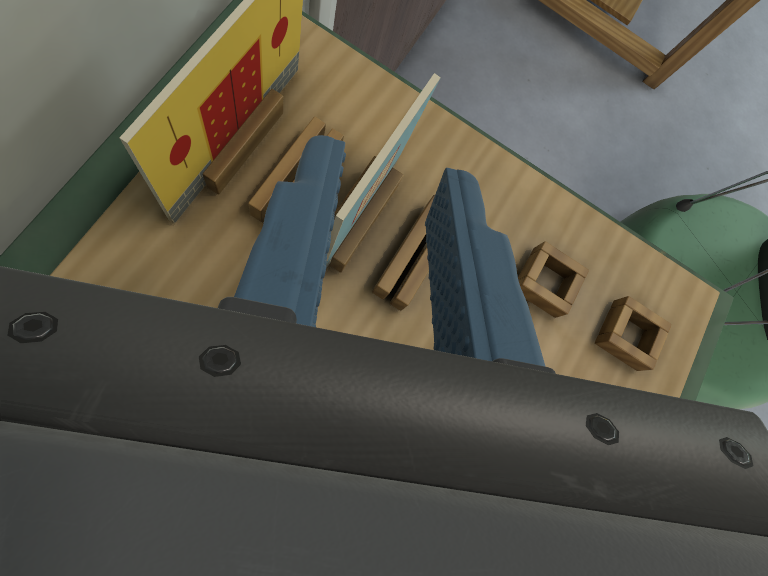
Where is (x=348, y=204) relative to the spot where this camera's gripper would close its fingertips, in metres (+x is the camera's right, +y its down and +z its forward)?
(-0.018, -0.009, 0.091)

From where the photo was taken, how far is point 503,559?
50 millimetres

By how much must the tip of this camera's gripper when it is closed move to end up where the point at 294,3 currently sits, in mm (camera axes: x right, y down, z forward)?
(-55, -139, 151)

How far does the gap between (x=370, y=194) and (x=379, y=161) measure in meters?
0.059

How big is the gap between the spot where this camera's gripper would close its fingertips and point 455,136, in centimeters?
26.5

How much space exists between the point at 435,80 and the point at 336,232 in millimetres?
97

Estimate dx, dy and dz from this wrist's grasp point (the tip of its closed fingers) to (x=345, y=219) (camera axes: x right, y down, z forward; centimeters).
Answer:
(-2.0, -0.2, 9.5)

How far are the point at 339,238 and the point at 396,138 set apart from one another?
0.066 metres

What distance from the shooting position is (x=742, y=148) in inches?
59.88

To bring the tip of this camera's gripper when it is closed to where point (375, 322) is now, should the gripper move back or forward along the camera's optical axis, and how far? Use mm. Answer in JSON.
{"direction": "forward", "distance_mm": 199}

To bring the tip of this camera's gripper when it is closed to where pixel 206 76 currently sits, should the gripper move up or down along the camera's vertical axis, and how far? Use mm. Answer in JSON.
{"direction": "up", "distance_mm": 77}

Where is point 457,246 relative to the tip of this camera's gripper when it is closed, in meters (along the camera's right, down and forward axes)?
(0.016, 0.022, -0.034)

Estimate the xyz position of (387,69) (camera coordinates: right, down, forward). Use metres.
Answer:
(0.003, -0.180, 0.412)

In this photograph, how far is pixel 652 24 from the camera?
1.561m

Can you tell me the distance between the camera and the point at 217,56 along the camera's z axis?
10.00 inches

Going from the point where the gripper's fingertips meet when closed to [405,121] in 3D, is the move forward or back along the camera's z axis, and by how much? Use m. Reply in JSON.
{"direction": "forward", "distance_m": 0.107}

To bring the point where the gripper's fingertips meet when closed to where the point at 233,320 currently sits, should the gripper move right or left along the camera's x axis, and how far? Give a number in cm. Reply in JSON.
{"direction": "left", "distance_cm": 2.1}

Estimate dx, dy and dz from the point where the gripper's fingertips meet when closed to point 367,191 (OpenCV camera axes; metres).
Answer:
(-0.010, -0.021, 0.119)

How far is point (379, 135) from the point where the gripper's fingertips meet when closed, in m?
0.246

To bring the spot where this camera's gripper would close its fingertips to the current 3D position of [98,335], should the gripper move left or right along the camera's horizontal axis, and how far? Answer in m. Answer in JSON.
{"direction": "left", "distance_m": 0.034}
